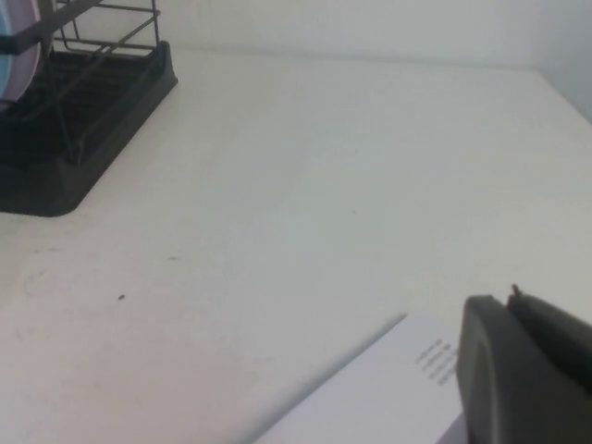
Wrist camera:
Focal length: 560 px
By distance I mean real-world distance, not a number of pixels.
The distance of the spot at (304, 256) from the spot at (163, 165) is about 17.2 cm.
The camera sees the spot at (304, 256) at a depth of 38.1 cm.
The distance from the camera to the spot at (163, 165) exceeds that to the spot at (482, 231) by 6.7 cm.
Of the spot at (72, 103) and the spot at (331, 299), the shallower in depth is the spot at (331, 299).
Measured from the camera, the spot at (269, 92) is 63.4 cm away.
